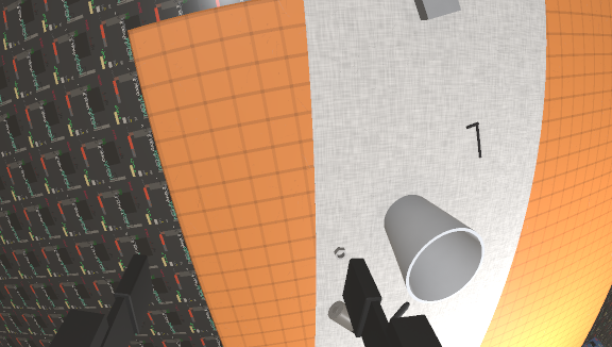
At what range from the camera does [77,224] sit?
112.1 cm

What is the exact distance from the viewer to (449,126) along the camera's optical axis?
35.6 centimetres

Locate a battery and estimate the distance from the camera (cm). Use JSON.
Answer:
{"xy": [340, 315], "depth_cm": 39.6}

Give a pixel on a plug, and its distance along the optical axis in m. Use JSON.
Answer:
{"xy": [402, 310], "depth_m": 0.434}

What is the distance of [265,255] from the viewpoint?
37.9 centimetres

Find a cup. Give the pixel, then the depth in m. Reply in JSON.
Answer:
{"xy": [440, 258], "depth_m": 0.353}

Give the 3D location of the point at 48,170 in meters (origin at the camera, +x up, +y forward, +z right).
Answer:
(0.007, 1.028, -0.948)

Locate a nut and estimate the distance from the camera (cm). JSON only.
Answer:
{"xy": [340, 255], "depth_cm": 39.0}

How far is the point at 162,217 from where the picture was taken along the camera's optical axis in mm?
1164

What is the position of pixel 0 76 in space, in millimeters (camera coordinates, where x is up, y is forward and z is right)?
(361, 866, -1096)

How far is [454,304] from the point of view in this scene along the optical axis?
461 millimetres

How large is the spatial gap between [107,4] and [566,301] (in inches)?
56.76

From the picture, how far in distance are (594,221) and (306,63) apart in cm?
57.4

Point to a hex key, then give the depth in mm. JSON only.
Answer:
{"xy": [478, 136], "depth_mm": 363}

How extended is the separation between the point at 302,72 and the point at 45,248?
142.4cm

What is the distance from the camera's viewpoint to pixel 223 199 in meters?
0.347

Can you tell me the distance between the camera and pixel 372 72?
323 millimetres

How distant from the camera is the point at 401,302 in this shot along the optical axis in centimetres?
43.9
